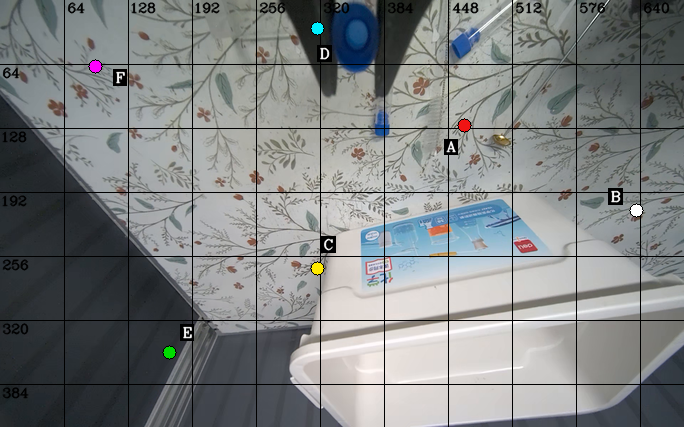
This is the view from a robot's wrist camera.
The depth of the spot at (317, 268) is 39 cm.
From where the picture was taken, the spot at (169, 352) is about 46 cm away.
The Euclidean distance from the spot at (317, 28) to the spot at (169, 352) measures 61 cm.
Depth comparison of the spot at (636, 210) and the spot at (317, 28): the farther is the spot at (636, 210).
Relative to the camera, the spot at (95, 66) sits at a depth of 22 cm.
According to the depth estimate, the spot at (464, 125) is 26 cm from the camera.
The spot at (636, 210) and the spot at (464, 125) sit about 29 cm from each other.
